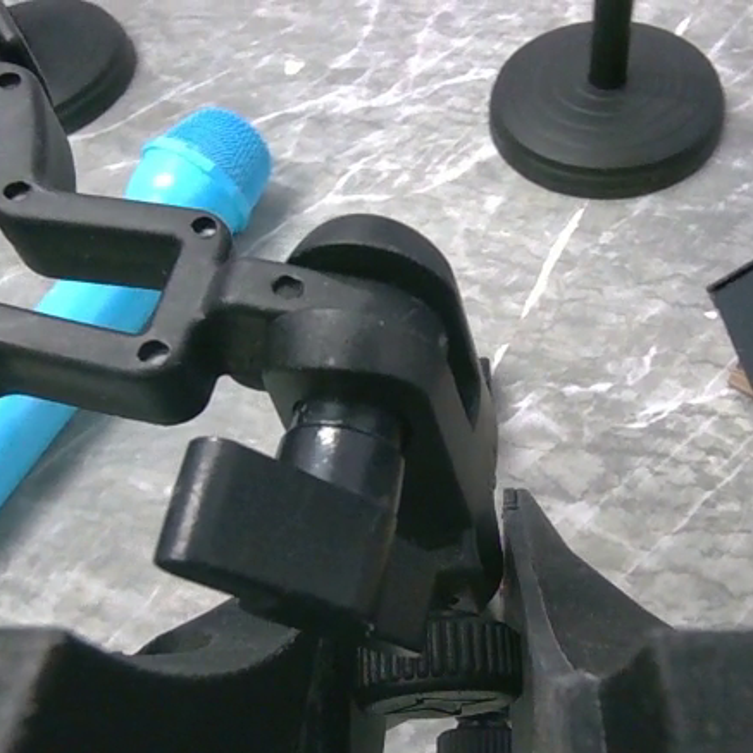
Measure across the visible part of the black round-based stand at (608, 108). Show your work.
True size ≈ 10.6 cm
Endpoints: (514, 167), (701, 52)
Size in pixels = sqrt((701 - 514)^2 + (167 - 52)^2) = 220 px
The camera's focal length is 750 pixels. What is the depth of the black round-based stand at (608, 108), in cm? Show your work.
Depth = focal length * true size / size in pixels = 750 * 10.6 / 220 = 36.1 cm
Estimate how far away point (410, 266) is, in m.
0.110
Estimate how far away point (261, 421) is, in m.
0.287
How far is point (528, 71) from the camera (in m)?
0.353
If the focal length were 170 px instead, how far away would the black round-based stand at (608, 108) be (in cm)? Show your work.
Depth = focal length * true size / size in pixels = 170 * 10.6 / 220 = 8.2 cm
